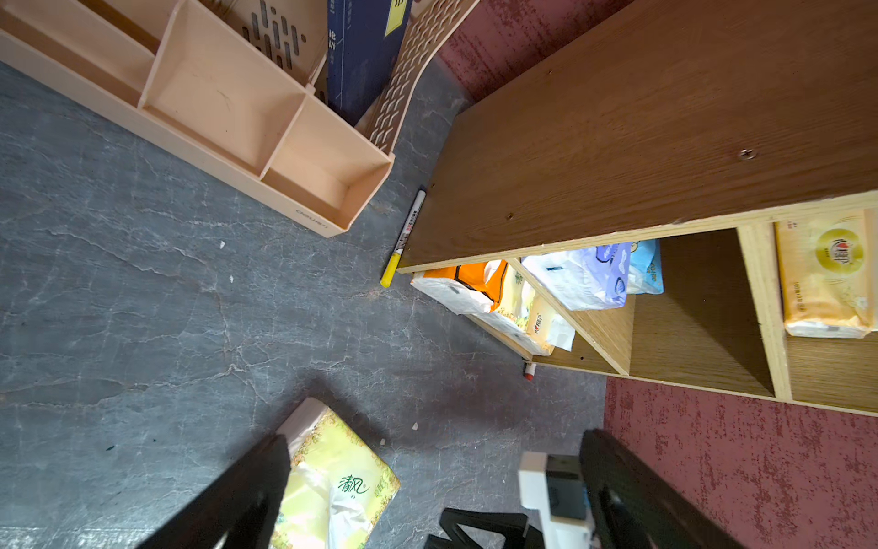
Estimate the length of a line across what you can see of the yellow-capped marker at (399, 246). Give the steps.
Actual size ≈ 13.7 cm
Opposite edges: (383, 286), (423, 190)
Apparent size = √((423 − 383)² + (286 − 190)²) = 104 px
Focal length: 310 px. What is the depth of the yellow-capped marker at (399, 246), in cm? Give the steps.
Depth = focal length × actual size / apparent size = 310 × 13.7 / 104 = 40.8 cm
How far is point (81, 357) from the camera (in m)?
0.216
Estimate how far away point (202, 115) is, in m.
0.243
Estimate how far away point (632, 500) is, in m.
0.072
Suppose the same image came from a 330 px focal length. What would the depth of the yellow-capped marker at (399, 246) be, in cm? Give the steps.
Depth = focal length × actual size / apparent size = 330 × 13.7 / 104 = 43.5 cm
